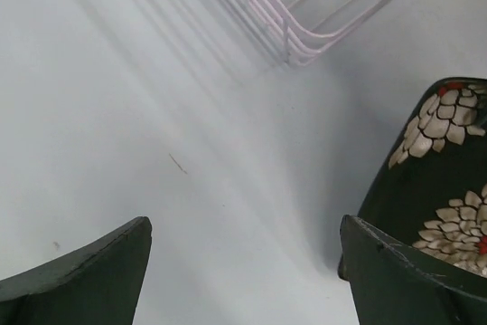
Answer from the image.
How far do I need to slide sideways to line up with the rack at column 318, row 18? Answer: 0.07 m to the right
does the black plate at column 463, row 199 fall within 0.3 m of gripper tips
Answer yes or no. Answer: yes
